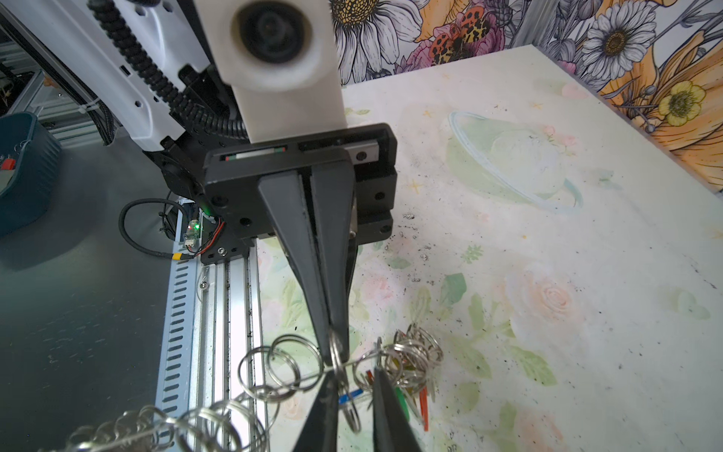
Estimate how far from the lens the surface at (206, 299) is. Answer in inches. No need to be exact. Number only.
14

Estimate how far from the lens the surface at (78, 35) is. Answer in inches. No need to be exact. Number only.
9

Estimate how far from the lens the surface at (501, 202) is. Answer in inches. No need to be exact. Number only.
16

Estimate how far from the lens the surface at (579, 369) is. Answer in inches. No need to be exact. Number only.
11

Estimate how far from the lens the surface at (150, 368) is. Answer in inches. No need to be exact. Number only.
13

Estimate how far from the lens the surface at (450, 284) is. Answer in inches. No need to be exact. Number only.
14

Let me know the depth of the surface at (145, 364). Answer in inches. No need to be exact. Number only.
13

